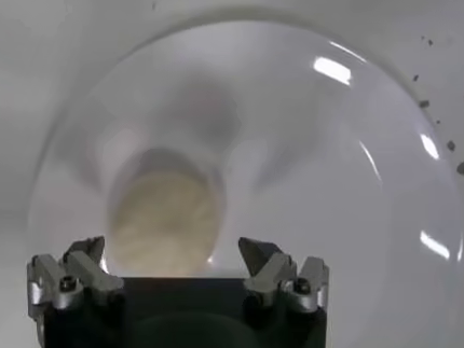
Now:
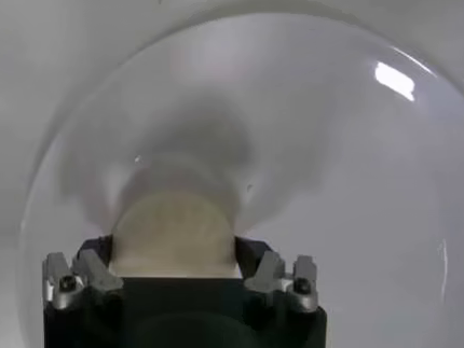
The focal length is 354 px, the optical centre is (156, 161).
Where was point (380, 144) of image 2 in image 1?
[344, 137]
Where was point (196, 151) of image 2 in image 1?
[185, 141]
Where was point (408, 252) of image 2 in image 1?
[367, 231]
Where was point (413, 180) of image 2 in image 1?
[372, 168]
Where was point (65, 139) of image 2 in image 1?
[70, 128]
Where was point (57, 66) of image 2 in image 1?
[63, 64]
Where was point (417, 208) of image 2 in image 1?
[375, 193]
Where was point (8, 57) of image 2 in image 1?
[18, 55]
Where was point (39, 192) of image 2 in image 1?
[46, 174]
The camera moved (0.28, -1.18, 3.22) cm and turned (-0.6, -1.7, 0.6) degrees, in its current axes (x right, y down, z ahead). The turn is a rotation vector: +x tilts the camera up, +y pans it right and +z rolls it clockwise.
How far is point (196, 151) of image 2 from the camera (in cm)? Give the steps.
In image 1: (185, 141)
Lens distortion: small
Corrected for the turn = (185, 141) rotated by (0.6, 1.7, -0.6) degrees = (195, 137)
Parallax in y = 137 - 151 = -14 px
Pixels from centre = 137 - 161 = -24 px
Depth = (focal length · move down - pixels from centre · move ahead) / parallax = (354 · (-1.18) - (-24) · 3.22) / (-14) = (-417.72 - (-77.28)) / (-14) = -340.44 / (-14) = 24.3 cm
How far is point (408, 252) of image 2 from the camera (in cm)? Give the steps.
In image 1: (367, 231)
Lens distortion: small
Corrected for the turn = (367, 231) rotated by (0.6, 1.7, -0.6) degrees = (382, 226)
Parallax in x = 382 - 408 = -26 px
Pixels from centre = 382 - 156 = 226 px
Depth = (focal length · move right - pixels from centre · move ahead) / parallax = (354 · 0.28 - 226 · 3.22) / (-26) = (99.12 - 727.72) / (-26) = -628.6 / (-26) = 24.2 cm
